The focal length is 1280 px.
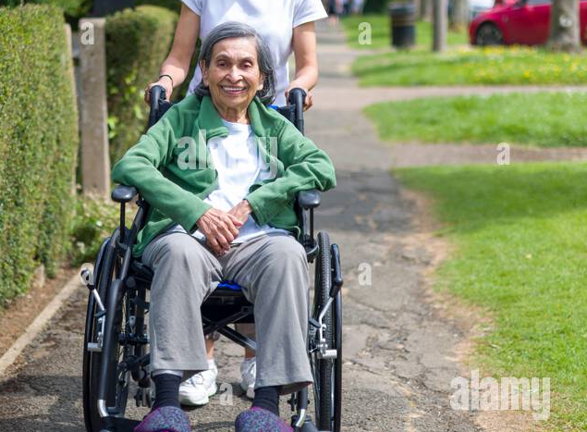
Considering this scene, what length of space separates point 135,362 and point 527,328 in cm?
256

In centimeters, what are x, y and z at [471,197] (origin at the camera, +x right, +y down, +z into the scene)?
(142, -15, 1024)

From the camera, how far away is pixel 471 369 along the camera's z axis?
6.01m

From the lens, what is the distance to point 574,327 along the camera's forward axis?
637 cm

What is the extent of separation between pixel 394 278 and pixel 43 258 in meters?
2.16

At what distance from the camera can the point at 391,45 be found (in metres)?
32.6

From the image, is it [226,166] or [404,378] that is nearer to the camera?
[226,166]

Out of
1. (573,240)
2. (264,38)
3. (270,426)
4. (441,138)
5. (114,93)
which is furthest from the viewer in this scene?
(441,138)

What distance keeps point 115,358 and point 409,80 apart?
54.8 ft

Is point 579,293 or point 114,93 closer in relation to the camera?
point 579,293

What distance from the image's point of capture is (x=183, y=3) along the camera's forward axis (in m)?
5.54

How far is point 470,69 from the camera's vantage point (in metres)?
20.4

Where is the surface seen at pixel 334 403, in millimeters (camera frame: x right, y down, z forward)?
(146, 679, 4645)

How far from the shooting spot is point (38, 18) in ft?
23.6

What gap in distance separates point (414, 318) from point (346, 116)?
9.78m

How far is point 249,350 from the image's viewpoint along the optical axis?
17.6 feet

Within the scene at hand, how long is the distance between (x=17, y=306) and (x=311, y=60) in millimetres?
2586

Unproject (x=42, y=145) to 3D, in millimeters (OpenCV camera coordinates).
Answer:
(-1432, -402, 7231)

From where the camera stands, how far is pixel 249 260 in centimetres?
455

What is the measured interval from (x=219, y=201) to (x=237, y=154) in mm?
211

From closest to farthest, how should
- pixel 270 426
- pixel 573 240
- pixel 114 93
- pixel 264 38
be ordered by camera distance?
pixel 270 426, pixel 264 38, pixel 573 240, pixel 114 93

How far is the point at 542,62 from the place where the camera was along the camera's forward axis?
67.8 ft

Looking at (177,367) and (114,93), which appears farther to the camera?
(114,93)
